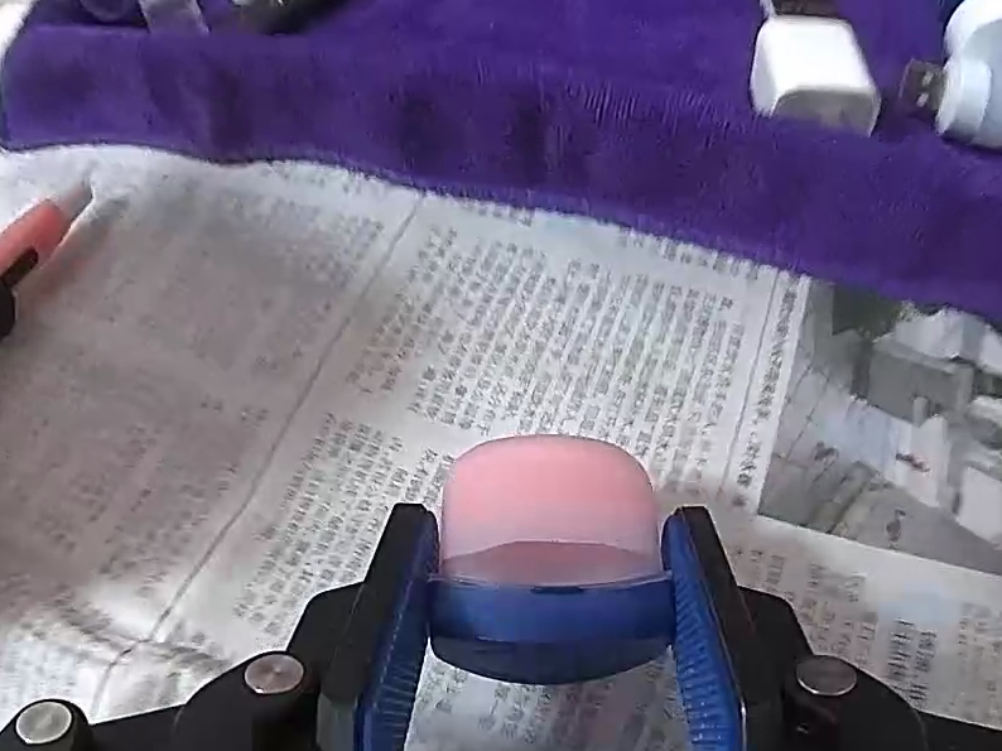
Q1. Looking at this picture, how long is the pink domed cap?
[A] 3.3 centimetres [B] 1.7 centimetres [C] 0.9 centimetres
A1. [A] 3.3 centimetres

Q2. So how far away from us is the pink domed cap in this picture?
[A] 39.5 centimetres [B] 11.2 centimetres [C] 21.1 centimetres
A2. [B] 11.2 centimetres

